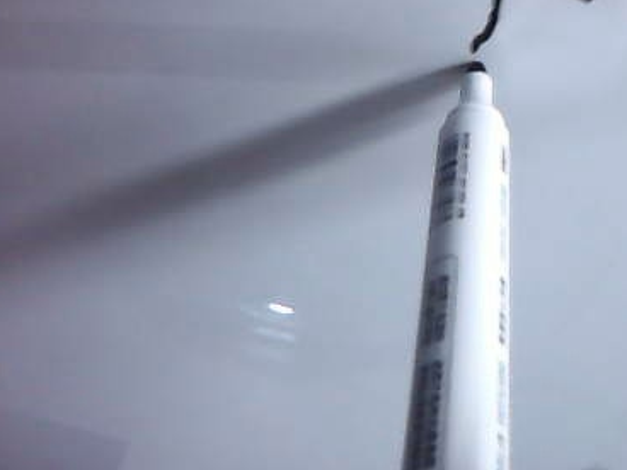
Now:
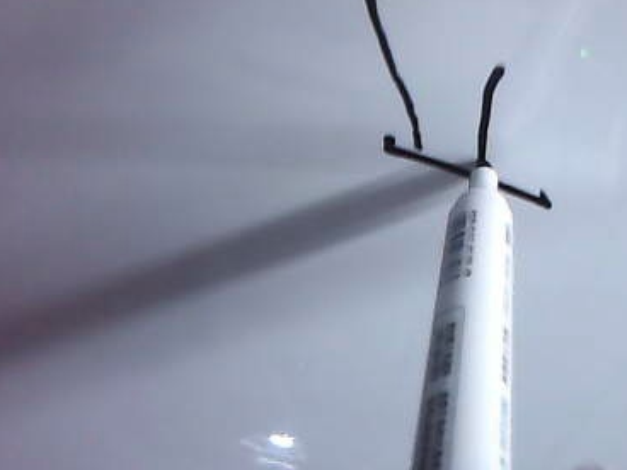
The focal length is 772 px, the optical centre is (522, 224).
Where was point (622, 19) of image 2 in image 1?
out of view
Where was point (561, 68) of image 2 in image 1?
out of view
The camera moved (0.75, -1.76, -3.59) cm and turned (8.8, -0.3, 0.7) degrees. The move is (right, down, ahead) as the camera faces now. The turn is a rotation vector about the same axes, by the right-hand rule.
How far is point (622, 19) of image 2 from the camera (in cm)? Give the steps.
Match in image 1: out of view, so can't triangulate
Depth ≈ 17.0 cm
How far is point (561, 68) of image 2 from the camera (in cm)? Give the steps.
Match in image 1: out of view, so can't triangulate
Depth ≈ 18.0 cm
